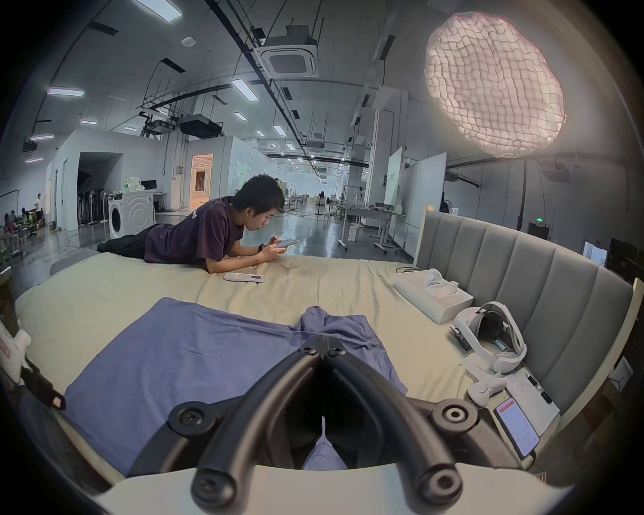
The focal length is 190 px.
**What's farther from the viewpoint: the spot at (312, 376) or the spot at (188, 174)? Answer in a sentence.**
Between the spot at (312, 376) and the spot at (188, 174), the more distant from the lens is the spot at (188, 174).

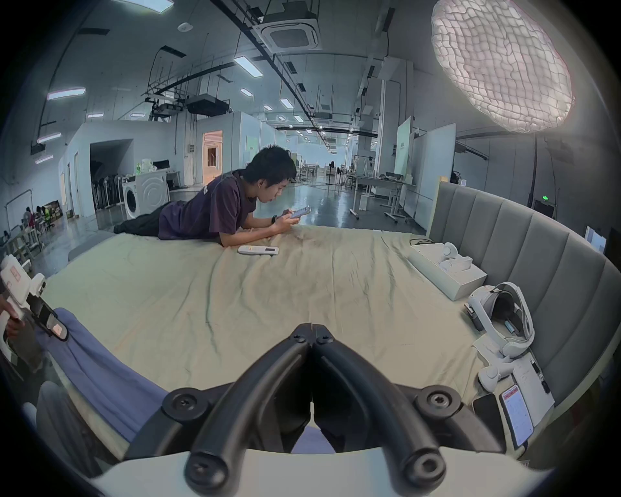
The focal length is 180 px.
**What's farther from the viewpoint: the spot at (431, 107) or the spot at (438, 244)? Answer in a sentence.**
Between the spot at (431, 107) and the spot at (438, 244), the more distant from the lens is the spot at (431, 107).

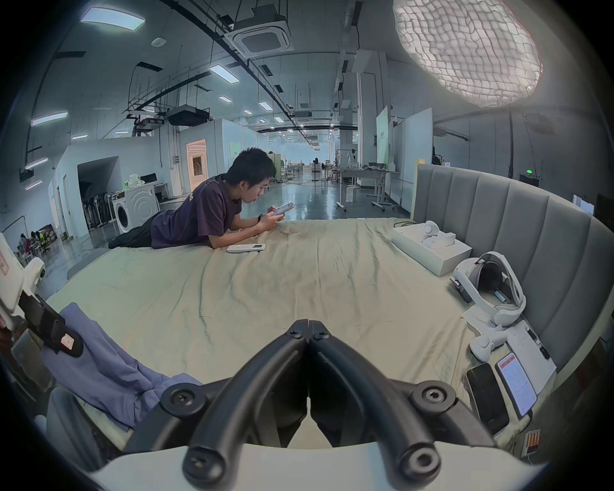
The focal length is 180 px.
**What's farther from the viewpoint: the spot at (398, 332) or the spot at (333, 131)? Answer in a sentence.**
Between the spot at (398, 332) and the spot at (333, 131), the more distant from the lens is the spot at (333, 131).

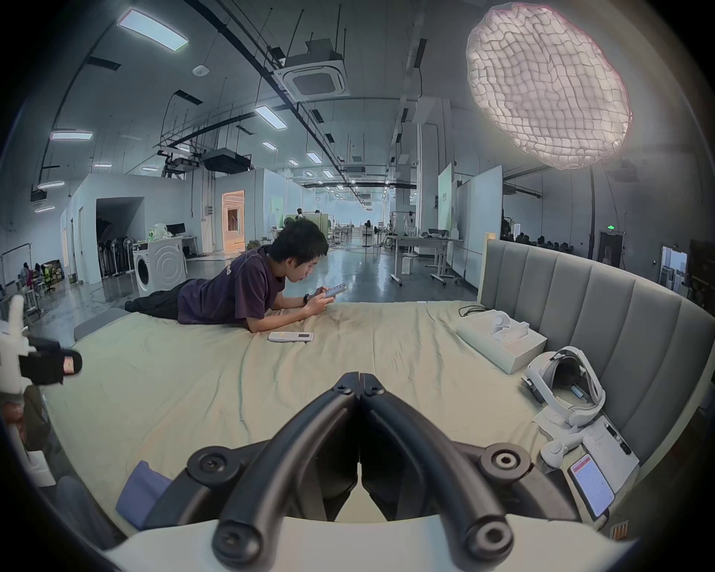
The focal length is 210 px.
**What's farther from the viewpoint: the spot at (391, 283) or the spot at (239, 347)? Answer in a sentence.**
Between the spot at (391, 283) and the spot at (239, 347), the more distant from the lens is the spot at (391, 283).

